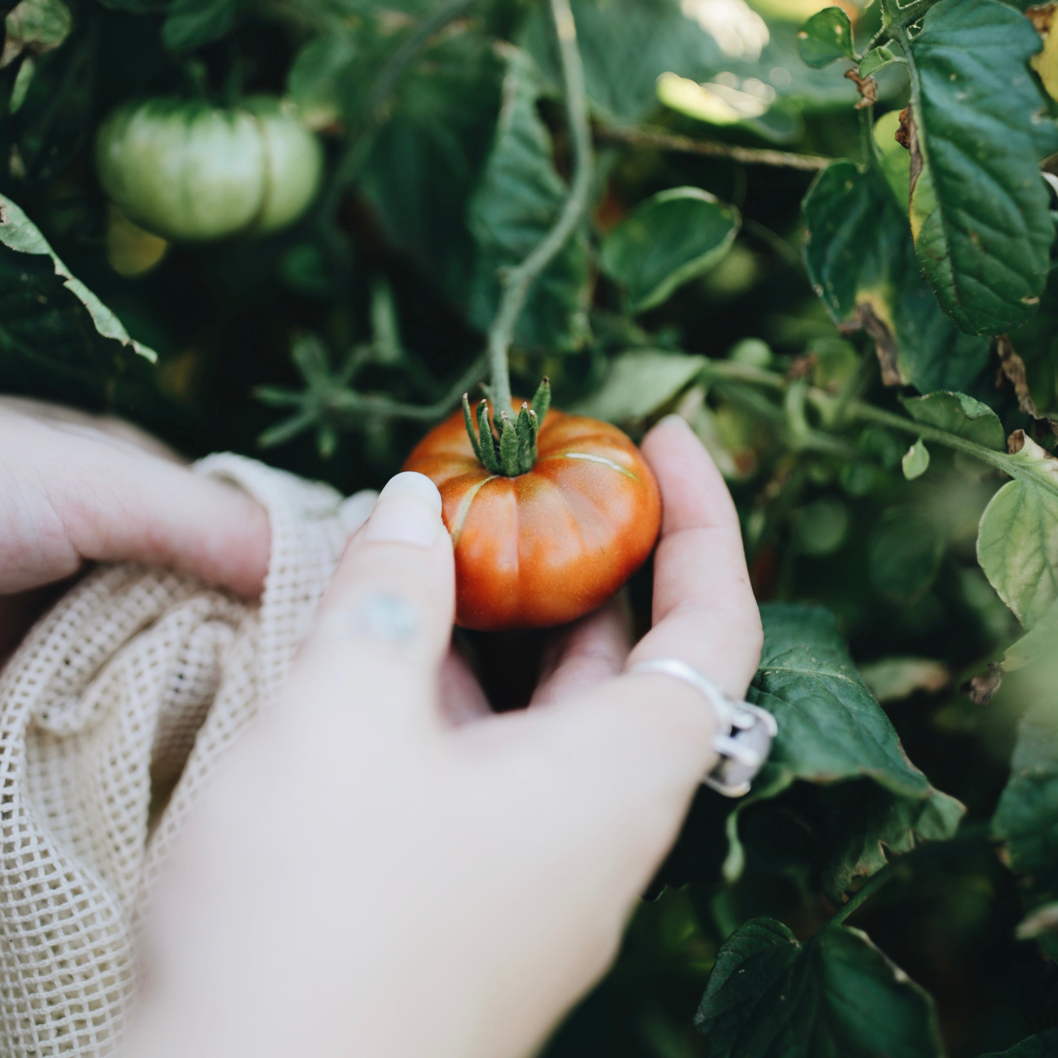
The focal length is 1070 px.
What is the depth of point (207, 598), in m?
0.28
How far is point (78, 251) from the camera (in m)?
0.34
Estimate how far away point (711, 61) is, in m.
0.36
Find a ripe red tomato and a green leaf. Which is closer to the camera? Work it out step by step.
Ripe red tomato: at (542, 522), depth ≈ 22.4 cm
Green leaf: at (527, 221), depth ≈ 32.2 cm
Depths: 22.4 < 32.2
Answer: ripe red tomato
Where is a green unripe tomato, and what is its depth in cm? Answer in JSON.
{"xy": [207, 166], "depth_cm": 29.6}
